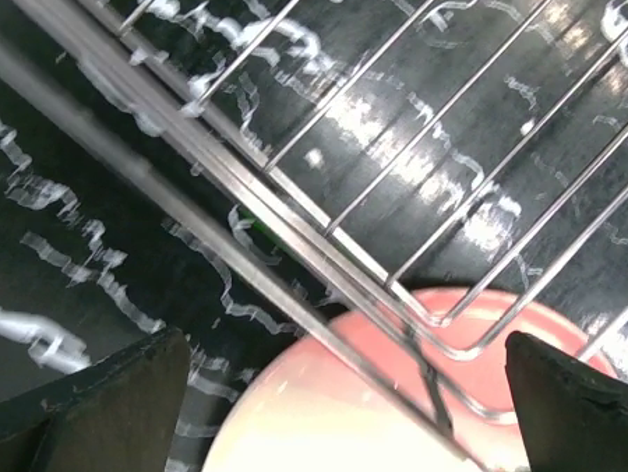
what depth is the point at 512,302 at
1: 0.118 m
2: 0.061 m
3: 0.447 m
4: 0.230 m
Answer:
4
I need to know which of the point at 87,340 and the point at 84,467 is farther from the camera.
1: the point at 84,467
2: the point at 87,340
Answer:
2
What's the distance from my viewpoint to the point at 500,169?
1: 0.225 m
2: 0.114 m
Answer:
1
Give the depth of the point at 113,150 relative to the camera.
1: 1.908 m
2: 0.428 m
3: 0.202 m
4: 0.903 m
Answer:
3
Looking at this photo, what's the depth of the point at 251,419?
1: 0.114 m
2: 0.219 m
Answer:
2
Using depth, how far is the point at 512,302 from the point at 87,340?
1: 0.174 m
2: 0.096 m
Answer:
1
For this image, determine the depth of the point at 355,106.
1: 0.212 m
2: 0.302 m
Answer:
1
